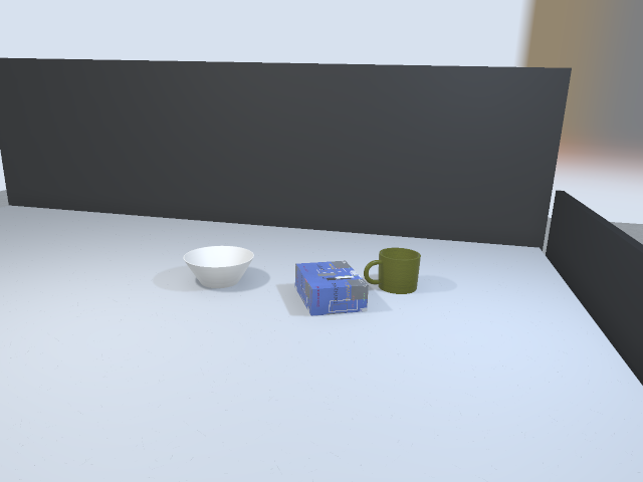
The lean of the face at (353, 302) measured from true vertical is 0°.
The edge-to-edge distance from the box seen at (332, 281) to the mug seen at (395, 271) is 2.4 centimetres.
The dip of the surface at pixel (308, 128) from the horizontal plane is 90°.
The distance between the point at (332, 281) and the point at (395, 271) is 15.0 centimetres.
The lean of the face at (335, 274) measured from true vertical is 90°.
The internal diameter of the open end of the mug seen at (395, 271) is 7.8 centimetres.
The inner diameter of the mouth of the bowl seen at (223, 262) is 14.0 centimetres.
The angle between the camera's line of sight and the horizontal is 16°.
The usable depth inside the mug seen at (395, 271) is 6.8 centimetres.
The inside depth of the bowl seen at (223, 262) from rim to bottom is 5.4 centimetres.
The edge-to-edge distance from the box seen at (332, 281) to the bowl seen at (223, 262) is 9.0 centimetres.
